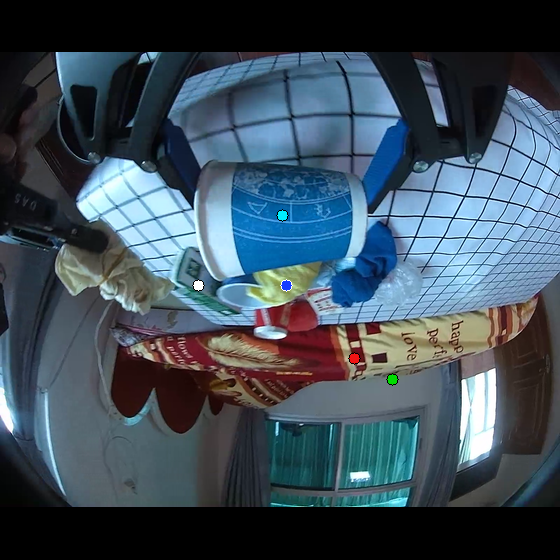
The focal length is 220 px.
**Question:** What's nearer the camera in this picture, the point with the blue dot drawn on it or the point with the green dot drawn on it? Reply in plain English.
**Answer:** The point with the blue dot drawn on it.

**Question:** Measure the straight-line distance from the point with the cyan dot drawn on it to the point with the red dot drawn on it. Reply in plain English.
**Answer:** Roughly 56.7 centimetres.

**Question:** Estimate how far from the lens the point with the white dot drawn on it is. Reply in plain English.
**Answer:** Roughly 27.7 centimetres.

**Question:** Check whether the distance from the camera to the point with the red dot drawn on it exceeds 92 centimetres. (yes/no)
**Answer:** no

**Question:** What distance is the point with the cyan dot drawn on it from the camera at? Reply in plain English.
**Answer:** 9.6 centimetres from the camera.

